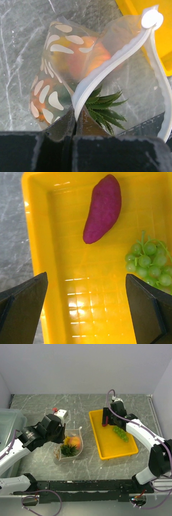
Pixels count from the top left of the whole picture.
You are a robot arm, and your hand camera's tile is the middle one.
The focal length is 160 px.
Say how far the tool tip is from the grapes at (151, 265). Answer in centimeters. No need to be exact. About 13 centimeters straight-line.
